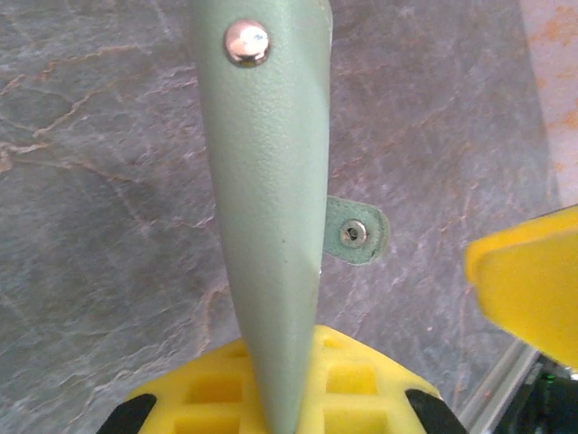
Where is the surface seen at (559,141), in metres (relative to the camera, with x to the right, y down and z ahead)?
(0.447, -0.124, 0.573)

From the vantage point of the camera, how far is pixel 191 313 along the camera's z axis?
155 mm

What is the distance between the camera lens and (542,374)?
0.387m

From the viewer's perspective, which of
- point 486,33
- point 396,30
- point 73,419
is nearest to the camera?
point 73,419

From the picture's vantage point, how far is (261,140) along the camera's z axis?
1.98 inches

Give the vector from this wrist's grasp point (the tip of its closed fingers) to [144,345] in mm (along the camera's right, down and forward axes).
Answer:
(-57, 17, 48)

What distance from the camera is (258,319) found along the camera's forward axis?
0.052 metres

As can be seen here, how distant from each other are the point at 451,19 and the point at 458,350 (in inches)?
12.82

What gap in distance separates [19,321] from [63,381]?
0.026 m

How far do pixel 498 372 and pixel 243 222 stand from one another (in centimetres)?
38.7

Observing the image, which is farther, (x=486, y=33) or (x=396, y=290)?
(x=486, y=33)

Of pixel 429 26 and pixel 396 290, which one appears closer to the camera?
pixel 396 290

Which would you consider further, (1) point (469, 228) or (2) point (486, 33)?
(2) point (486, 33)

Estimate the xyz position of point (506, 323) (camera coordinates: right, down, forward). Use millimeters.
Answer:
(49, 23, 78)

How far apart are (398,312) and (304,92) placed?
0.228 m

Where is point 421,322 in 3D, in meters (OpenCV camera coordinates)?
(0.103, 0.079, 0.266)

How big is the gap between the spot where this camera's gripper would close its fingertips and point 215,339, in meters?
0.078

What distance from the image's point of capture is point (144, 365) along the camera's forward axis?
14.1 cm

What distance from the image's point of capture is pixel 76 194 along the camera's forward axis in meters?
0.132

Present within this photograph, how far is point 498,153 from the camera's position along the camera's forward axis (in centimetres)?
40.5

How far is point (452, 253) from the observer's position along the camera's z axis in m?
0.309

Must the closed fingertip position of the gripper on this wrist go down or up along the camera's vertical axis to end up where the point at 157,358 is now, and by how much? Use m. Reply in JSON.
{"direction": "down", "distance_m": 0.023}

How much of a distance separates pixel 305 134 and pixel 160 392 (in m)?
0.051

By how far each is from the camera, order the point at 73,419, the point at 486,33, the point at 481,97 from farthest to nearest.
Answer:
the point at 486,33 → the point at 481,97 → the point at 73,419

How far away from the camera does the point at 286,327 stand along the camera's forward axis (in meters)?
0.052

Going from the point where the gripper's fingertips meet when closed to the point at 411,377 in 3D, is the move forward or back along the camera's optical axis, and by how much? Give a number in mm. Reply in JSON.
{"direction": "back", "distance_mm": 27}

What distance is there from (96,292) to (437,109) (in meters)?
0.309
